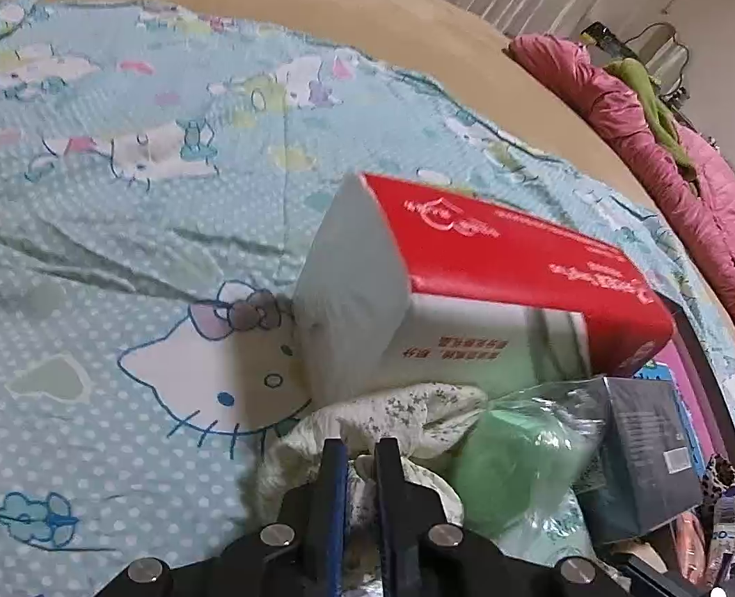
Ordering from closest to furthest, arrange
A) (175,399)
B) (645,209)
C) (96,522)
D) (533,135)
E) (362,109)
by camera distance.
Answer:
1. (96,522)
2. (175,399)
3. (362,109)
4. (533,135)
5. (645,209)

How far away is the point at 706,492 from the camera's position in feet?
0.767

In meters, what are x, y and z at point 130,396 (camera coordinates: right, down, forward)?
(-0.087, 0.034, 0.136)

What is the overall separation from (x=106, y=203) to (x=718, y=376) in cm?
63.8

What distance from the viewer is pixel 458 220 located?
0.151 metres

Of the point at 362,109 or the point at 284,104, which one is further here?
the point at 362,109

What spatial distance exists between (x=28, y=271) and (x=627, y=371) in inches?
11.40

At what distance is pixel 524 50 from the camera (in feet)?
3.222

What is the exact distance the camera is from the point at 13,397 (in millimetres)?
111

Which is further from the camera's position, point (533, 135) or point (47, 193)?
point (533, 135)

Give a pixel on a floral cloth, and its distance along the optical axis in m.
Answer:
[403, 419], 0.134 m

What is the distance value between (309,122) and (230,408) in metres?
0.244

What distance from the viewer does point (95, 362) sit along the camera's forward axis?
0.138 meters

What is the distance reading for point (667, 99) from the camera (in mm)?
2137

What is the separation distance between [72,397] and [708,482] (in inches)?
16.15

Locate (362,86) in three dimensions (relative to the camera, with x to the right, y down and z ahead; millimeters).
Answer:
(-4, -218, 401)

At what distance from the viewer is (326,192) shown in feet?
0.879

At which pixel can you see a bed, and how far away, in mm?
(41, 287), 142 mm

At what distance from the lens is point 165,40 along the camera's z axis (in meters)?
0.311
